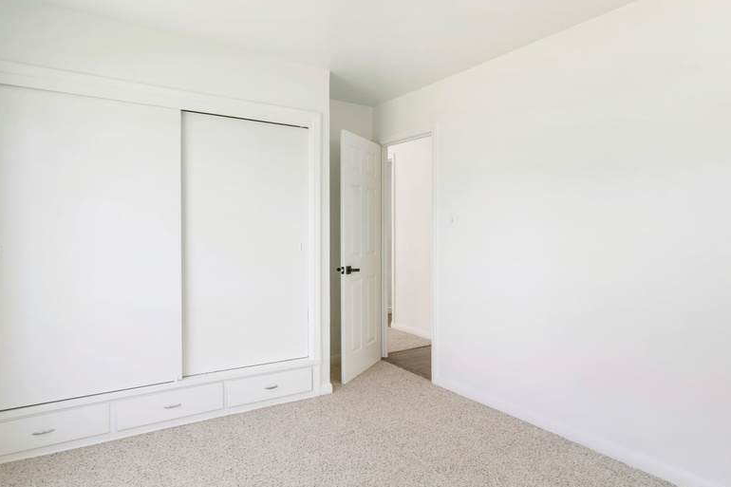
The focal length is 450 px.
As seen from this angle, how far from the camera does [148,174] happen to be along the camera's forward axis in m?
2.75

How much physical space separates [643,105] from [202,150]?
265 centimetres

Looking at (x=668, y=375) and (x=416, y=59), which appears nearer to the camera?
(x=668, y=375)

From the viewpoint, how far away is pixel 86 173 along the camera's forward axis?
257 centimetres

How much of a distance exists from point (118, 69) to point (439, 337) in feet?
9.77

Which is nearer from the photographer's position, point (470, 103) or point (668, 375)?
point (668, 375)

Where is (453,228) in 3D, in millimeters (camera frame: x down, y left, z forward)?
(-121, -700, 3569)

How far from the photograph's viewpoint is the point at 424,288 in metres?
5.40

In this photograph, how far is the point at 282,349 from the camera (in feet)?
11.0

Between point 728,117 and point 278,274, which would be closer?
point 728,117

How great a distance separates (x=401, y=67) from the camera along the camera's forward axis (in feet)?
11.0

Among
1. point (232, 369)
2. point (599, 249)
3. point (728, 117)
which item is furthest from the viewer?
point (232, 369)

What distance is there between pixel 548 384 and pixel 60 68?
3489 mm

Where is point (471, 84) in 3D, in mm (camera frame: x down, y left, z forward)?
(-1199, -800, 3377)

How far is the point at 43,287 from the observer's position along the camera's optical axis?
247 cm

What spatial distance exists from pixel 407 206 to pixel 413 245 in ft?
1.64

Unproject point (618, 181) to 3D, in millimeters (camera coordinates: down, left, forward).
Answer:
(-345, -1415, 2511)

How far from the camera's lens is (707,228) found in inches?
85.2

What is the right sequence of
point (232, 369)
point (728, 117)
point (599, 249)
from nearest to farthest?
point (728, 117) < point (599, 249) < point (232, 369)

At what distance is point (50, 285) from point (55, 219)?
1.21ft

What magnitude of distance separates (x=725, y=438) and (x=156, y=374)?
3.09 meters

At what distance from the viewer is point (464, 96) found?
135 inches

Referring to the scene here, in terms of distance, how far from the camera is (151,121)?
109 inches
